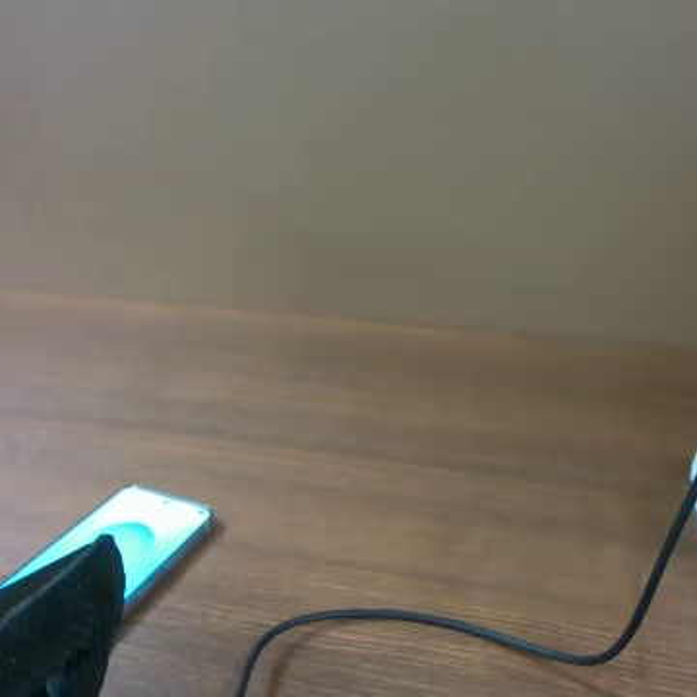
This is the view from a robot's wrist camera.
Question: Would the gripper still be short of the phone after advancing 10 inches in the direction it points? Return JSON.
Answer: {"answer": false}

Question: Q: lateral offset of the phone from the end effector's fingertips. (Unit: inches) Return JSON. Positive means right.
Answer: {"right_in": -6.2}

